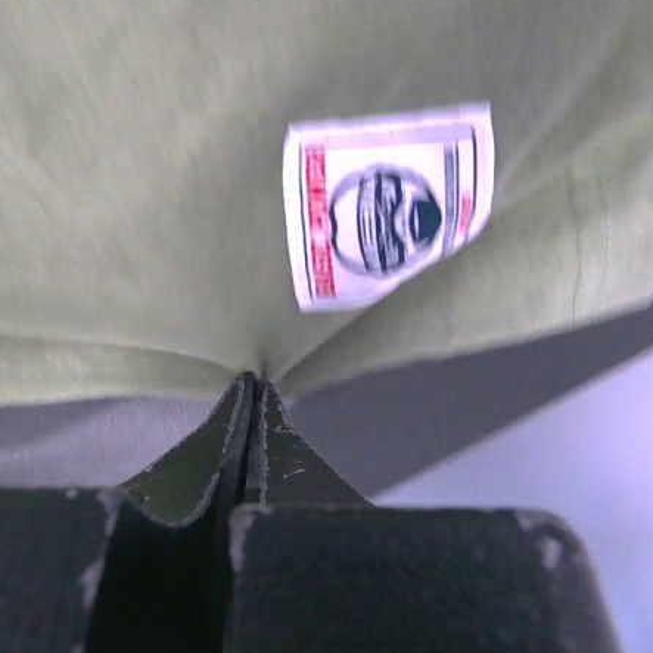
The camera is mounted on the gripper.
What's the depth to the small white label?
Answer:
0.116 meters
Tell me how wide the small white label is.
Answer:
0.043 meters
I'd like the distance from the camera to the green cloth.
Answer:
0.122 meters
